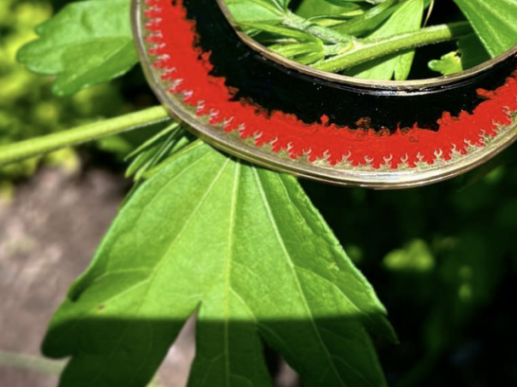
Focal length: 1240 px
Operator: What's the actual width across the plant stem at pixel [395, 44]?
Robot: 2 millimetres
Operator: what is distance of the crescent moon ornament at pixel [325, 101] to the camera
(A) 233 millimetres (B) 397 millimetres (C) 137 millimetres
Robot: C
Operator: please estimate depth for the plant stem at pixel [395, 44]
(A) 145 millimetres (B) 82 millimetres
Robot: A
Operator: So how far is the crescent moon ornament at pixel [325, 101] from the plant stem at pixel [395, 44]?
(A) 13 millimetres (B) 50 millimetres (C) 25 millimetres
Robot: A
